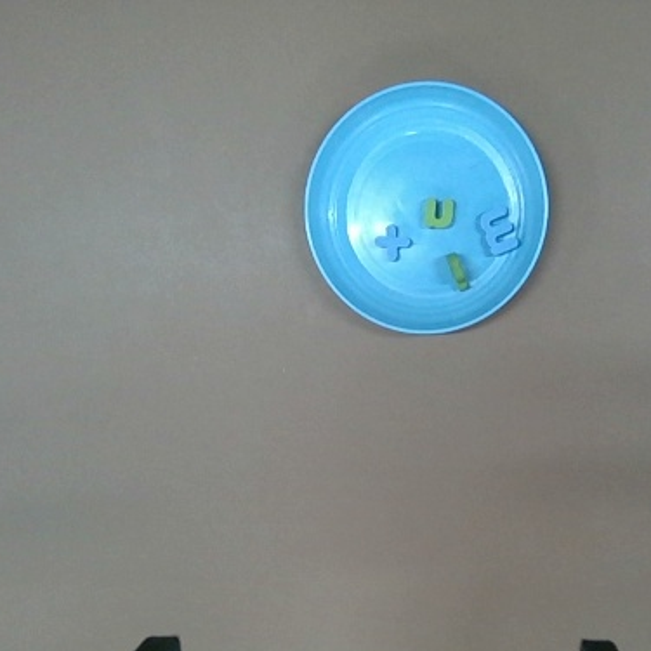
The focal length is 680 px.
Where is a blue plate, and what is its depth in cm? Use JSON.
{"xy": [382, 153], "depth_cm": 55.8}
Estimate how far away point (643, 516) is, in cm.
61.7
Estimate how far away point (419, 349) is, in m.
0.59
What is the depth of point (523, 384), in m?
0.60
